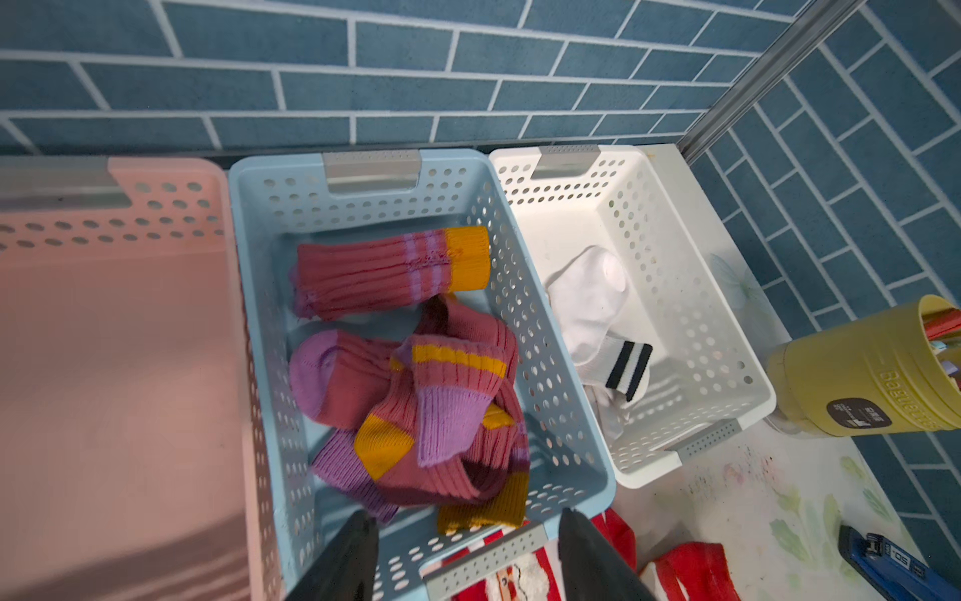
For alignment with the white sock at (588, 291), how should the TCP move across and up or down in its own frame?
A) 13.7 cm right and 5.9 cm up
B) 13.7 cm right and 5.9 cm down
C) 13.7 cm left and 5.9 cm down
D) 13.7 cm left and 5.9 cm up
B

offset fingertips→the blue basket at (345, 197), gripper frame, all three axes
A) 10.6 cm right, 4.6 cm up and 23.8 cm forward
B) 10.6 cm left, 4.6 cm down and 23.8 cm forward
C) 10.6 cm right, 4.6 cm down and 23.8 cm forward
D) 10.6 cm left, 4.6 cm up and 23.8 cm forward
D

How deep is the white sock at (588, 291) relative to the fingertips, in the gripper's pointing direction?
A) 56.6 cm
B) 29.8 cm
B

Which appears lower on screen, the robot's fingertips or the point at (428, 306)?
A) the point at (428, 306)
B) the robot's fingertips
B

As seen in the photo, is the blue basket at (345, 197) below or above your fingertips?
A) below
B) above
B

